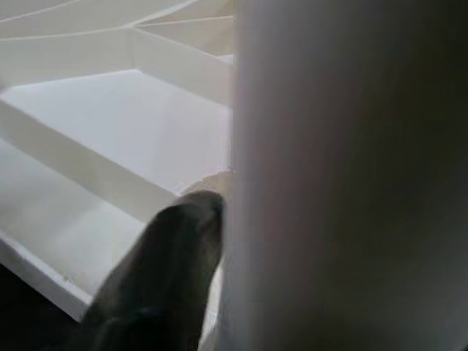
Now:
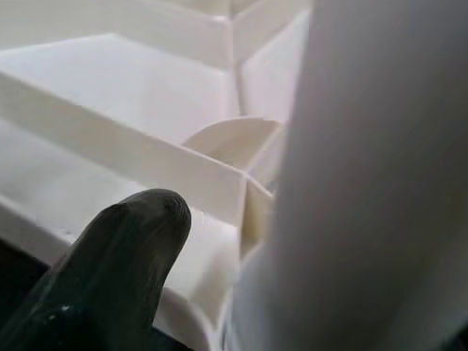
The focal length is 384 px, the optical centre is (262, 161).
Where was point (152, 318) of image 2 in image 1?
on the gripper
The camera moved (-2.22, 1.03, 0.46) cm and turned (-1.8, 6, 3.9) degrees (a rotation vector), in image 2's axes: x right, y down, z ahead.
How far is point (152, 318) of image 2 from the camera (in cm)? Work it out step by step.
Match in image 1: it moves with the camera, so can't triangulate
Depth by eye: about 6.6 cm
